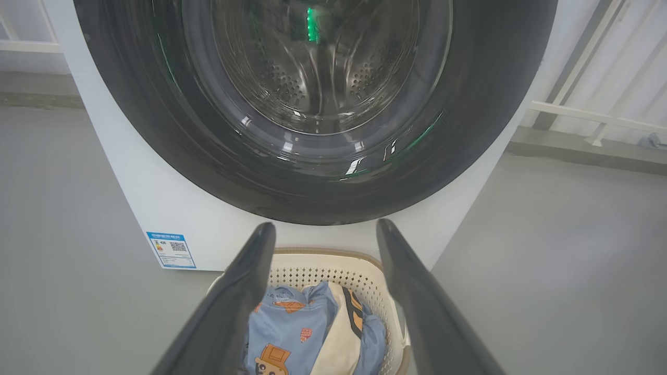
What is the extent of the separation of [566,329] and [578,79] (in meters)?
1.235

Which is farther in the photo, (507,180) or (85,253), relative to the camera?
(507,180)

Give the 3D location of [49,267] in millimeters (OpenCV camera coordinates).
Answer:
(-606, 139, 514)

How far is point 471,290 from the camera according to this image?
619 mm

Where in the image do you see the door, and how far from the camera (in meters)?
[312, 104], 0.380 meters

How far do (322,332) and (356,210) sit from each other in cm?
20.3

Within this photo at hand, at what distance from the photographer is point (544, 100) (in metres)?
1.268

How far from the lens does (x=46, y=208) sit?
62.8cm

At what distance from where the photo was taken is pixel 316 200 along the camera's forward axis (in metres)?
0.384

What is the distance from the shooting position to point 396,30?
307 millimetres

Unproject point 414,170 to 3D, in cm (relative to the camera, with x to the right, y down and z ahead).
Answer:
(11.1, -4.3, 35.6)

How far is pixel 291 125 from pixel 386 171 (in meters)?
0.159

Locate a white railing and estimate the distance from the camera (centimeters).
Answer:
[587,113], 125.4 centimeters

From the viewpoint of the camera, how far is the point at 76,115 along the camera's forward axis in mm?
998

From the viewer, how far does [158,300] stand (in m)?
0.498

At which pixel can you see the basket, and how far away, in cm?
(323, 265), 49.4 cm

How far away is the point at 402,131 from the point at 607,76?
59.78 inches

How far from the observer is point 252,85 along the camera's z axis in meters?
0.346

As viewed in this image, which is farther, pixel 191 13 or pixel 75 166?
pixel 75 166

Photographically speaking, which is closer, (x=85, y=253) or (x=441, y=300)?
(x=441, y=300)
